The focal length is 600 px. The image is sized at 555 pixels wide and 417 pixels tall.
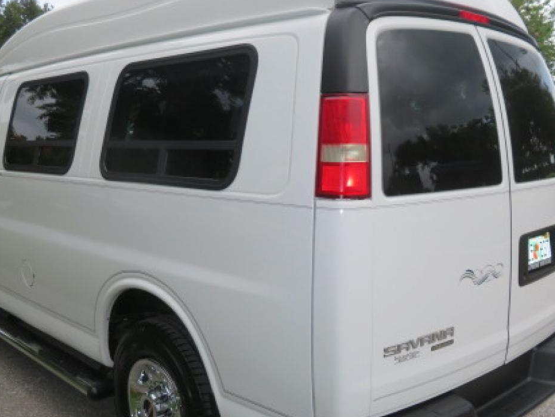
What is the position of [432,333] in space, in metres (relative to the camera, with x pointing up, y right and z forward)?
(-0.47, 0.58, 2.29)

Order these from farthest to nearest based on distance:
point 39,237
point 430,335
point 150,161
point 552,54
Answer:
point 552,54 → point 39,237 → point 150,161 → point 430,335

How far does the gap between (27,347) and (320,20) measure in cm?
276

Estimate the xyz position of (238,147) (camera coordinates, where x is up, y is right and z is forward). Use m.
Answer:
(0.24, -0.15, 2.38)

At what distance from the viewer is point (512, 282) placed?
8.71 feet

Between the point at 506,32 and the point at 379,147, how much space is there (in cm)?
120

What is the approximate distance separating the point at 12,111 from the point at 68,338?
1646 mm

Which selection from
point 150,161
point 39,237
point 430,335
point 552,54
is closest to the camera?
point 430,335

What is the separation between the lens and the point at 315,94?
213 centimetres

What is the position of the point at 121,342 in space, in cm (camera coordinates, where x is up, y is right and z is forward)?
(-67, -78, 295)

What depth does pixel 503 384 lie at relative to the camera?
9.15 ft

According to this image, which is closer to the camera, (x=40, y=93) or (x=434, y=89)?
(x=434, y=89)

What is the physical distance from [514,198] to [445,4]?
0.88m

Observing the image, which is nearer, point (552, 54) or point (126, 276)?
point (126, 276)

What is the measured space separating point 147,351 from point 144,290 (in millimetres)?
286

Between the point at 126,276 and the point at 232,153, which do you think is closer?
the point at 232,153

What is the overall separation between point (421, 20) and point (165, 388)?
1967 millimetres

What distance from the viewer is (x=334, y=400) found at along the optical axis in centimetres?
206

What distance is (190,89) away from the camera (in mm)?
2674

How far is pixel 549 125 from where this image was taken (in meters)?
3.11

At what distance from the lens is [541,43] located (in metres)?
21.3

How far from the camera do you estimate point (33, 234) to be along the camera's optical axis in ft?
12.0

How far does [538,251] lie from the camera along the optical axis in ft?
9.32
